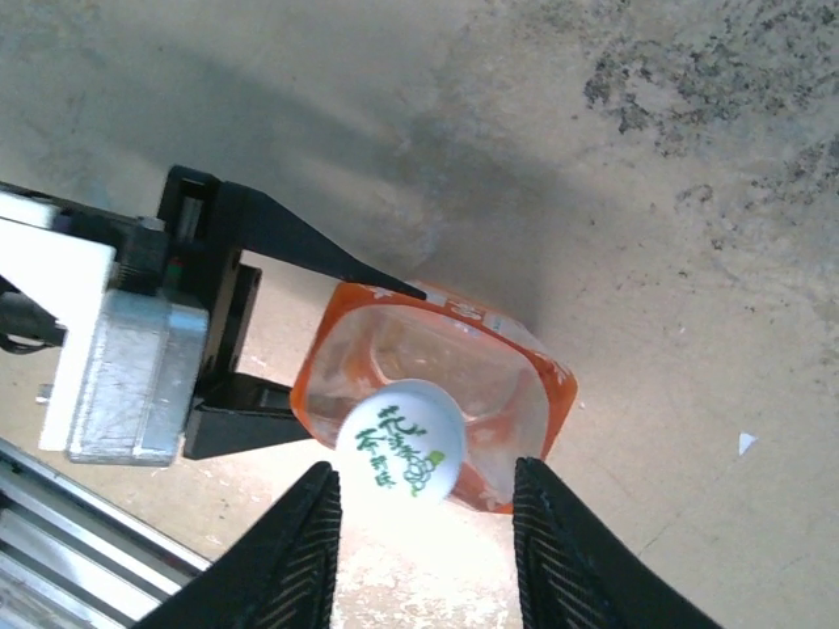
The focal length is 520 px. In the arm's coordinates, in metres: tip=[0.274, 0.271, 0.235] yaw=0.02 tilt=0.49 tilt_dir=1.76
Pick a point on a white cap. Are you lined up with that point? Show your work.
White cap: at (397, 455)
Going straight down, the gripper lands at: (437, 450)
Offset right in the image ~ -0.009 m
Offset up in the image ~ -0.002 m
Image right, in the arm's axes = (cos(yaw), sin(yaw)) = (cos(0.02), sin(0.02)) = (1.000, 0.020)
Image up, in the arm's axes = (-sin(yaw), cos(yaw)) = (-0.020, 1.000)
Move = offset right * image right + offset up * image up = -0.009 * (1.000, 0.020) + (-0.002) * (-0.020, 1.000) = (-0.009, -0.002) m
Target = tip + move = (0.274, 0.271) + (-0.009, -0.002) = (0.265, 0.269) m
Length of the move = sqrt((-0.009)**2 + (-0.002)**2) = 0.009 m
Lined up (within 0.02 m)? 0.009 < 0.02, so yes
